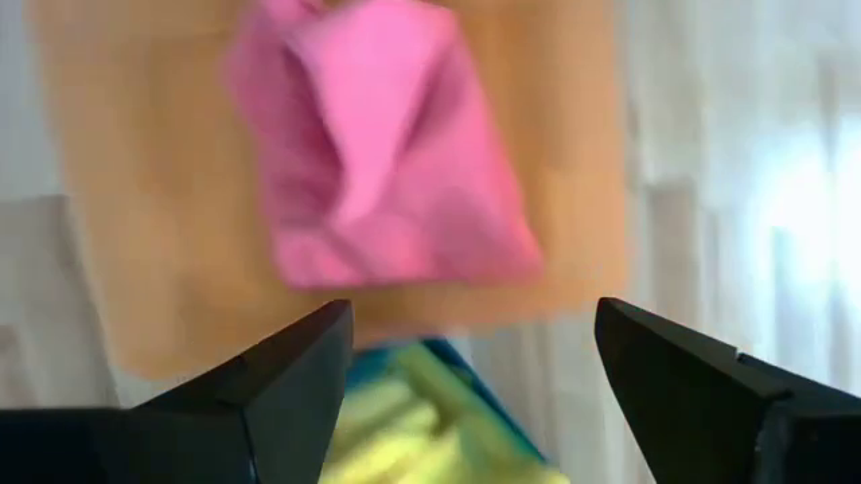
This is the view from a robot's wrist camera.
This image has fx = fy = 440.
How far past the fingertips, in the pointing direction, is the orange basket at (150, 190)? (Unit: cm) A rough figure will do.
15 cm
